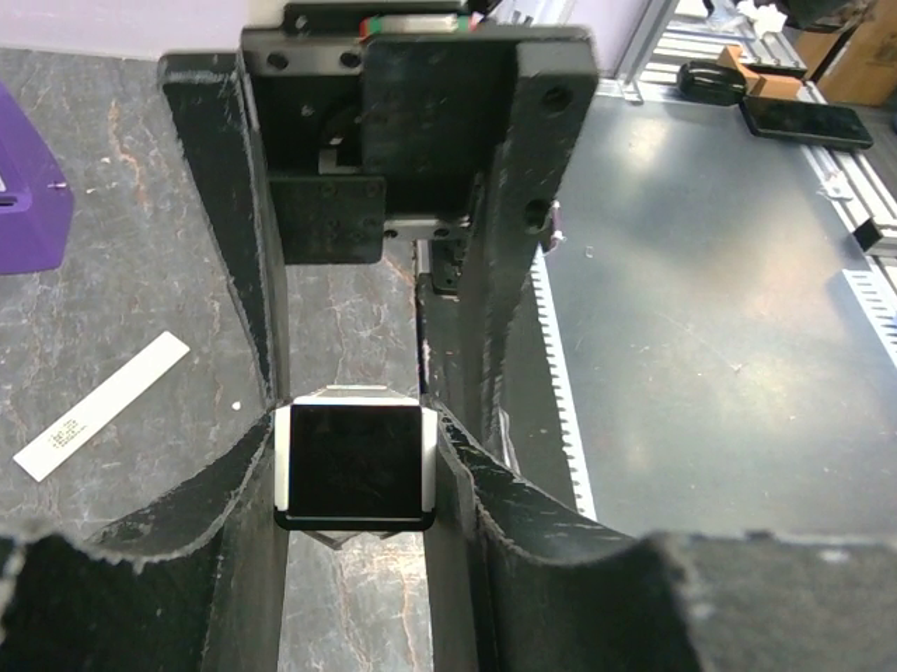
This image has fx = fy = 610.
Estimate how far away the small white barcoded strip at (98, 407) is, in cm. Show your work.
Real size ≈ 15.0 cm
Endpoints: (26, 469), (179, 339)
Size in pixels = √((179 − 26)² + (469 − 339)²) = 201 px
Depth = focal length × real size / size in pixels = 610 × 15.0 / 201 = 45.5 cm
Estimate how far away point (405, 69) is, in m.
0.16
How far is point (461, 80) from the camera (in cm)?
16.3
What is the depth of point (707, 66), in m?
0.82
